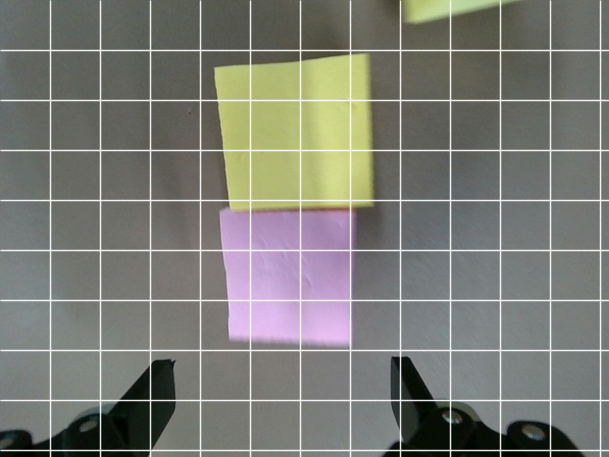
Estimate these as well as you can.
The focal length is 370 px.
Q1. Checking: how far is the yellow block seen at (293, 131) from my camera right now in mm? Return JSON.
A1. {"answer_mm": 151}

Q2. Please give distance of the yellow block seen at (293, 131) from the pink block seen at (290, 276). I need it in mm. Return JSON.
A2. {"answer_mm": 65}

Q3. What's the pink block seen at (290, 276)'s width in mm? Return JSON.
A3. {"answer_mm": 58}

